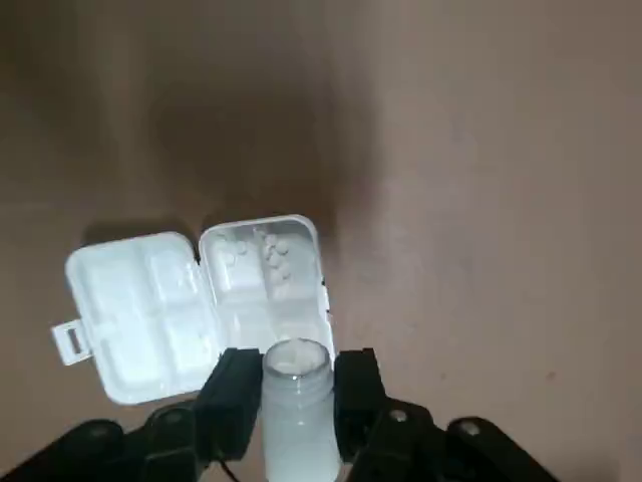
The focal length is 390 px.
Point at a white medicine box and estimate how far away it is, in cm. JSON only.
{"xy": [162, 311], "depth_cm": 25.2}
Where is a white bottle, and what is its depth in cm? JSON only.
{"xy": [297, 399], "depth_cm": 12.9}
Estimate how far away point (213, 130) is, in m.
0.236
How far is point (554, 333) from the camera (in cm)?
27.1
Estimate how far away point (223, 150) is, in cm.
23.9
